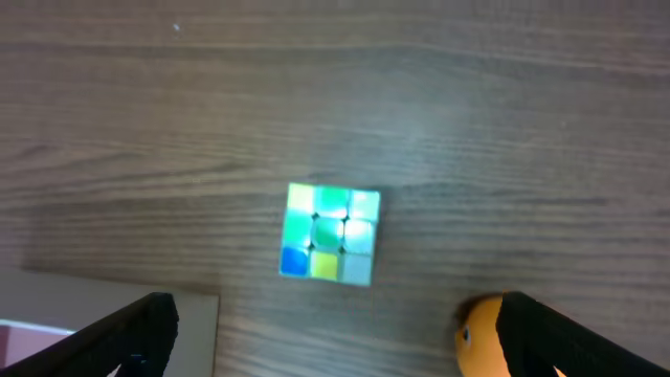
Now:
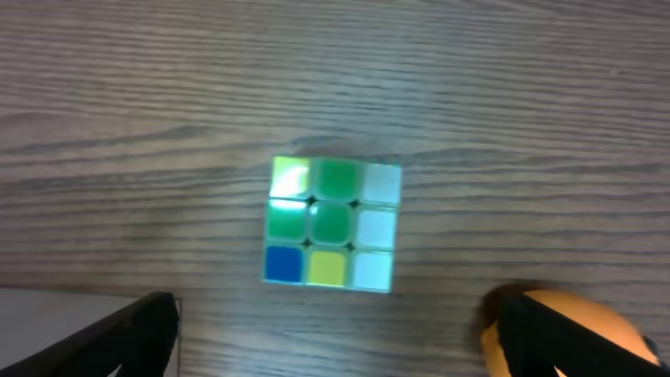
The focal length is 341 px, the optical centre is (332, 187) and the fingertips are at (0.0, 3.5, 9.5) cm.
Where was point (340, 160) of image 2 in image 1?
[338, 188]
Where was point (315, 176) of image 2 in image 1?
[318, 198]
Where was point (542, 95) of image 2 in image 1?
[504, 142]
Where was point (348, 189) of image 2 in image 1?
[341, 209]
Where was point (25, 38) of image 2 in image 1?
[128, 101]
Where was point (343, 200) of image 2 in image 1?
[338, 217]
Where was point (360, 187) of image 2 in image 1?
[350, 208]
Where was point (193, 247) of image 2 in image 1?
[232, 254]
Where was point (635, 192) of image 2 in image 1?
[588, 220]
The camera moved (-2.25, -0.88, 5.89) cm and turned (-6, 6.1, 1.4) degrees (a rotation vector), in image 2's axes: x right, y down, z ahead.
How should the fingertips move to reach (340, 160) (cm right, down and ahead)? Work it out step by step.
Match in image 1: (338, 188)
Lens distortion: small
With the camera's turn undone = (338, 188) rotated by (6, -6.1, -1.4) degrees = (301, 152)
Parallax in x = 301 - 340 = -39 px
Pixels from centre = 301 - 332 = -31 px
Depth = (focal length * move right - pixels from centre * move ahead) / parallax = (341 * (-2.25) - (-31) * 5.89) / (-39) = (-767.25 - (-182.59)) / (-39) = -584.66 / (-39) = 15.0 cm
Right of the camera = (x - centre x) * depth / focal length = (340 - 332) * 15.0 / 341 = 0.4 cm
Down from the camera = (y - centre y) * depth / focal length = (160 - 187) * 15.0 / 341 = -1.2 cm
From the fingertips = (right, down, depth) - fingertips = (0.4, -1.2, 15.0) - (0.0, 3.5, 9.5) = (0.4, -4.7, 5.5) cm
If I closed now, would that point be between the fingertips? no
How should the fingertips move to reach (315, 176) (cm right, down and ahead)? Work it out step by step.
Match in image 1: (318, 198)
Lens distortion: small
With the camera's turn undone = (318, 198) rotated by (6, -6.1, -1.4) degrees = (281, 163)
Parallax in x = 281 - 315 = -34 px
Pixels from centre = 281 - 332 = -51 px
Depth = (focal length * move right - pixels from centre * move ahead) / parallax = (341 * (-2.25) - (-51) * 5.89) / (-34) = (-767.25 - (-300.39)) / (-34) = -466.86 / (-34) = 13.7 cm
Right of the camera = (x - centre x) * depth / focal length = (315 - 332) * 13.7 / 341 = -0.7 cm
Down from the camera = (y - centre y) * depth / focal length = (176 - 187) * 13.7 / 341 = -0.4 cm
From the fingertips = (right, down, depth) - fingertips = (-0.7, -0.4, 13.7) - (0.0, 3.5, 9.5) = (-0.7, -3.9, 4.2) cm
If I closed now, would that point be between the fingertips? no
